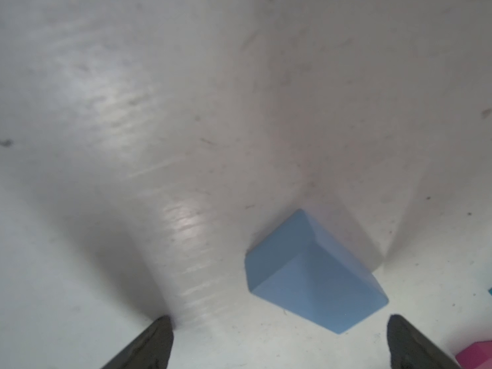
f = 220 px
1. By how much, and which way, is the light blue rectangular block at column 305, row 273 off to the side of the gripper? Tell me briefly.
Maybe 0.015 m to the right.
2. How much further along its pointing direction must the tool tip go to reach the level of the red rectangular block at column 488, row 355? Tell me briefly.
About 0.065 m along the axis.
3. Operator question: how far should I jog the arm left/right and up/down to center on the red rectangular block at column 488, row 355? Reply in plain English.
Needs 0.226 m to the right and 0.150 m down to point at the red rectangular block at column 488, row 355.
